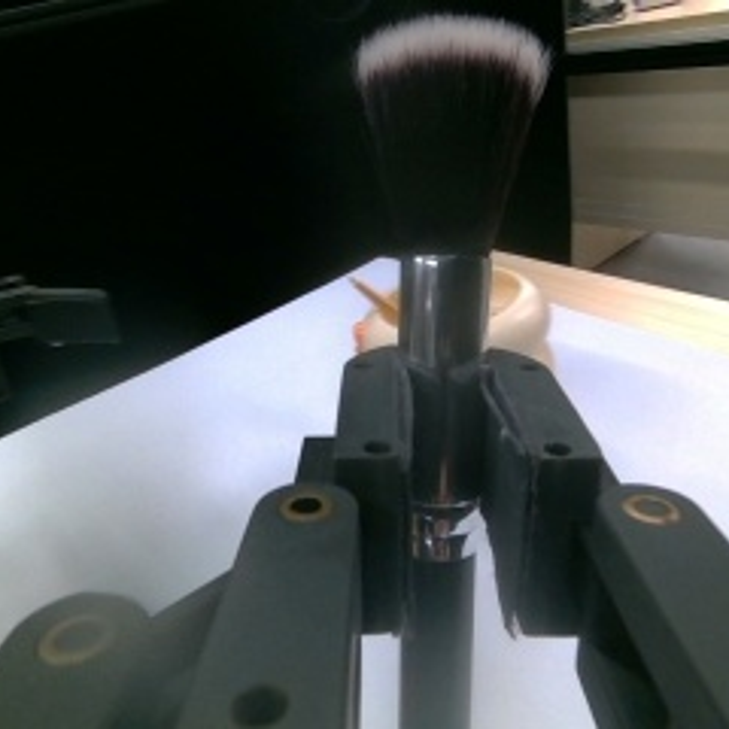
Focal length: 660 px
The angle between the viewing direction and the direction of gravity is 62°.
